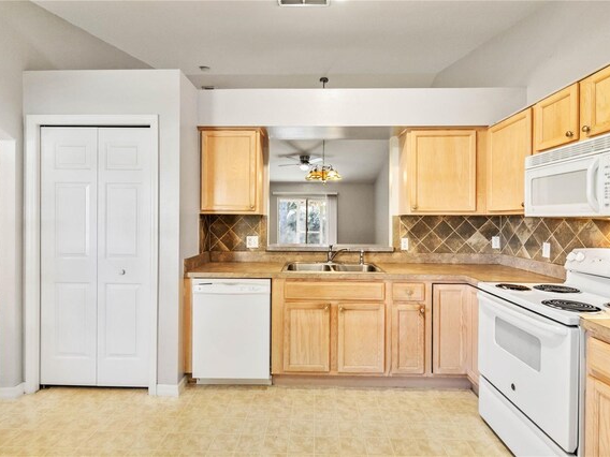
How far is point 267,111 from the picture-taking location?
2.82 meters

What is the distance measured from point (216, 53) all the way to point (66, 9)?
45.6 inches

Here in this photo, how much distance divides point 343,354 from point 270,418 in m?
0.69

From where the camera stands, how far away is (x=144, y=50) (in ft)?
10.3

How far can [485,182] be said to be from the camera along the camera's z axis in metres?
2.76

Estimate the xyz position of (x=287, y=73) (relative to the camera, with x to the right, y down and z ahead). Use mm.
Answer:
(-187, -1625, 3538)

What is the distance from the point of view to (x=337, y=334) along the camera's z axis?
2542 millimetres

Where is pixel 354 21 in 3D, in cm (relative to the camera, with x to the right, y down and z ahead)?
(40, -165, 269)

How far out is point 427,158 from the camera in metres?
2.82

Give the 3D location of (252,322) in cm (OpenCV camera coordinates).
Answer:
(-39, 71, 254)

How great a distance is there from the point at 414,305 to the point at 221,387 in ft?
5.17

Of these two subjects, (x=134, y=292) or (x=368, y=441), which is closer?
(x=368, y=441)

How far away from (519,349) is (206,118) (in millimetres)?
2698

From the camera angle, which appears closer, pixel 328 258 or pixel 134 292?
pixel 134 292

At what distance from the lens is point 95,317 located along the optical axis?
248cm

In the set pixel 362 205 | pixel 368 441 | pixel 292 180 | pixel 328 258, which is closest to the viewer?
pixel 368 441

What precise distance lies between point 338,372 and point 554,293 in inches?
58.9

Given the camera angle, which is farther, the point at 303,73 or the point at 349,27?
the point at 303,73

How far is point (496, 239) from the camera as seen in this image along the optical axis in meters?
3.06

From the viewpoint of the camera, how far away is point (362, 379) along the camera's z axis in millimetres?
2580

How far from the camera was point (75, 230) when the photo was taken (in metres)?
2.47

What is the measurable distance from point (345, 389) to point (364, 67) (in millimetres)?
2986

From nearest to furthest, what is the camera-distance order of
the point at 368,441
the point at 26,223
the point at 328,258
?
1. the point at 368,441
2. the point at 26,223
3. the point at 328,258
